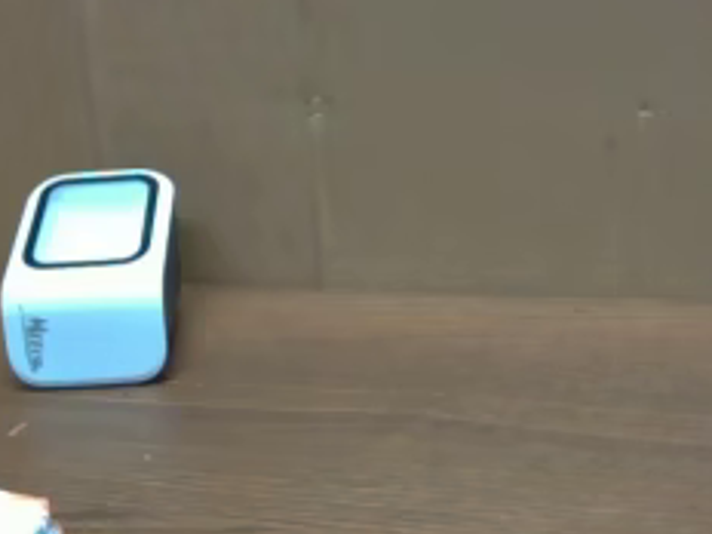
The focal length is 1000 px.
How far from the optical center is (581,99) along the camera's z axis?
0.582 m

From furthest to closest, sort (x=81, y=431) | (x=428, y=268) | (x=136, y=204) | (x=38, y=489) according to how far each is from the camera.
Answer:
(x=428, y=268)
(x=136, y=204)
(x=81, y=431)
(x=38, y=489)

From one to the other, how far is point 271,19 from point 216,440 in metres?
0.261

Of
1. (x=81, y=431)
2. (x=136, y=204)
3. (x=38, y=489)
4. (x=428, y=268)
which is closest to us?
(x=38, y=489)

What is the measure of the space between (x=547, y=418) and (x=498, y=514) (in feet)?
0.279

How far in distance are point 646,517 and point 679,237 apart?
23.0 centimetres

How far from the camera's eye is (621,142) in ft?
1.926

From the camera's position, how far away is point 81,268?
21.02 inches

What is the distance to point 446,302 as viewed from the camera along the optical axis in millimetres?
634

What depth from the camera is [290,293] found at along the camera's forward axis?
65.7 cm

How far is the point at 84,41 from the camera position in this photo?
0.635 m

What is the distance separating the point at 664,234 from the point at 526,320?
9.5 centimetres

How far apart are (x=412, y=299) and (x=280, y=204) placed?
10.5 centimetres

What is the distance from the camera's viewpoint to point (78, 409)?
52.5 centimetres

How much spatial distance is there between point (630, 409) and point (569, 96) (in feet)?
0.614

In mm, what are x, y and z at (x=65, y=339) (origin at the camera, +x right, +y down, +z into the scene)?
(-158, 39, 530)

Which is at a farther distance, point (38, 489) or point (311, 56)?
point (311, 56)

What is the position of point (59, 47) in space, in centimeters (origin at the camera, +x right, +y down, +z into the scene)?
(-19.2, -14.1, 64.1)

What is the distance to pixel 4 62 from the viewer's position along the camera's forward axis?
2.142 ft

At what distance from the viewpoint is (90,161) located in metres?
0.667

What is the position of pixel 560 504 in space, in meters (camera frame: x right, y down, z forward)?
(0.087, 0.103, 0.429)

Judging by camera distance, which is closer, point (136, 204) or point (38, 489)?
point (38, 489)
